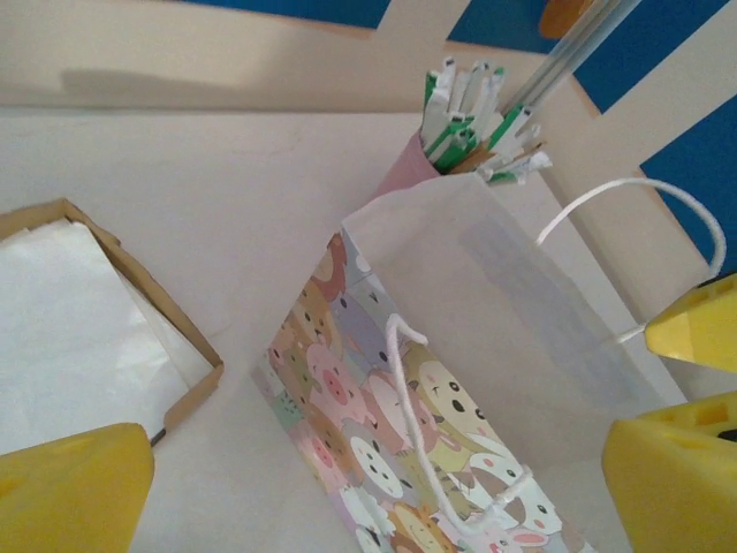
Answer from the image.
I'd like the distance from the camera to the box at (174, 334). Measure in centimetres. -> Maybe 40.4 centimetres.
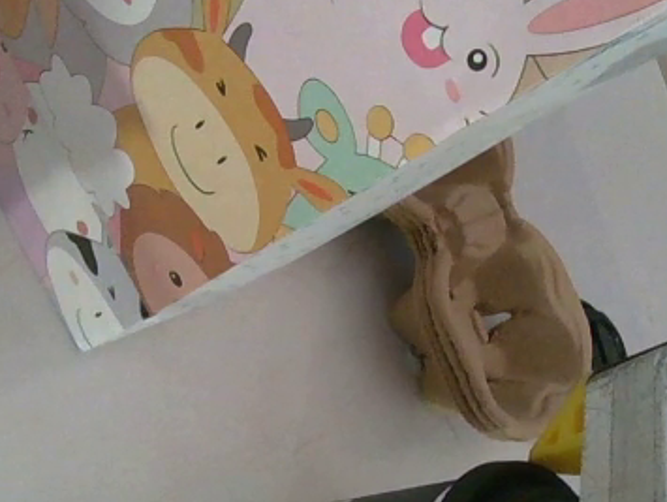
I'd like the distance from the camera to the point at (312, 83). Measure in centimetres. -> Maybe 15.8 centimetres.
